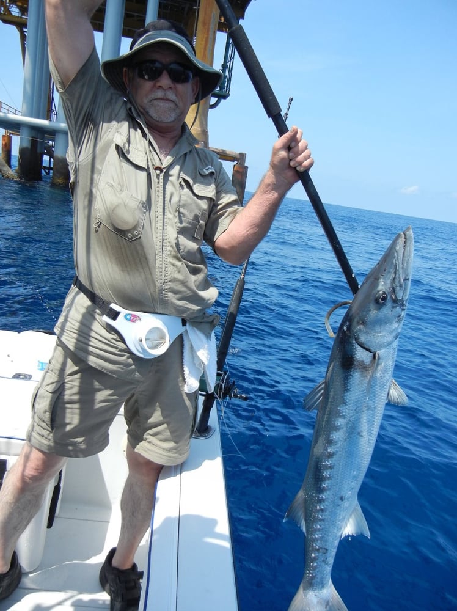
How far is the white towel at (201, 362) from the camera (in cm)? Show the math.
Edge pixels: (189, 323), (189, 393)
True size ≈ 35.8 cm
Size in the image = 393 - 323 = 70 px
Focal length ≈ 450 px
Depth = focal length · true size / size in the image = 450 · 35.8 / 70 = 230.1 cm
